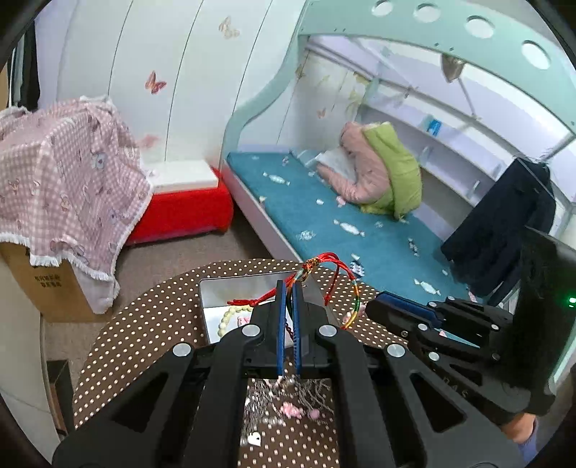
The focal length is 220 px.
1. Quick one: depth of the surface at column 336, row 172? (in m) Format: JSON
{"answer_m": 1.378}
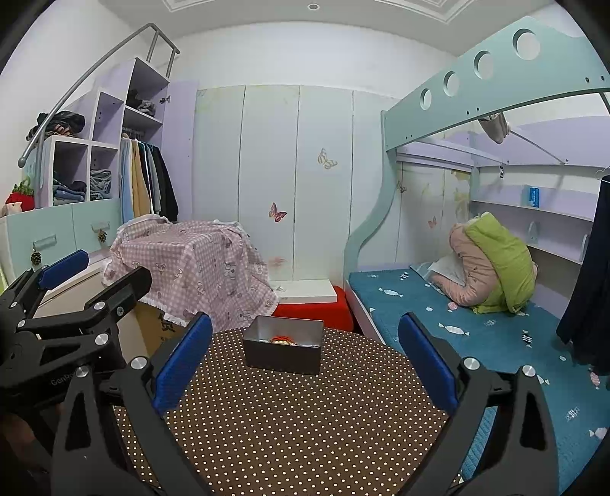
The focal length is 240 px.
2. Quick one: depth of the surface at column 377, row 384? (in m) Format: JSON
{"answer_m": 0.353}
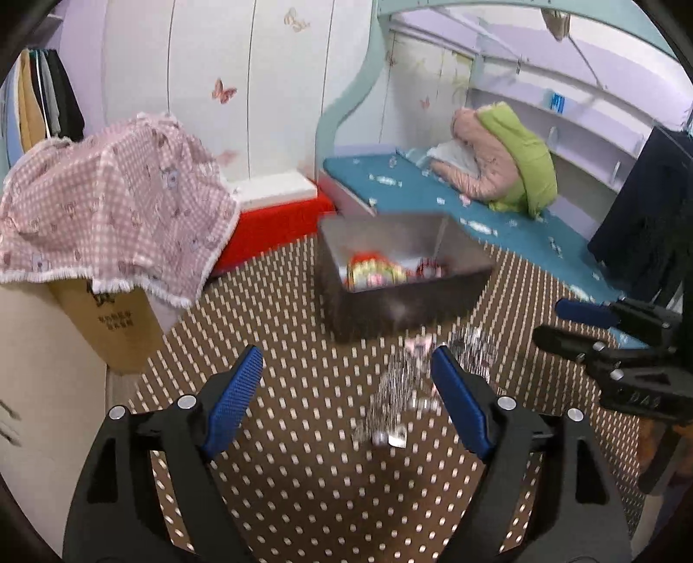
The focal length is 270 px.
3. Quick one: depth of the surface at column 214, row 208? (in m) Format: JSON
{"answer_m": 0.976}
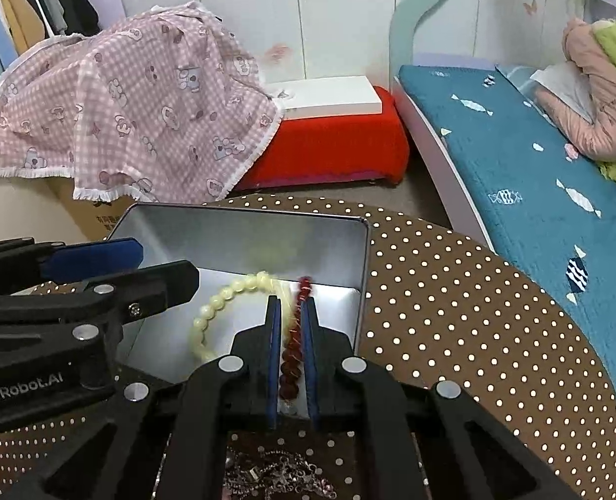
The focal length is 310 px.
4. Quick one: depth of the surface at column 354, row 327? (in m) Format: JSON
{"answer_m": 0.175}
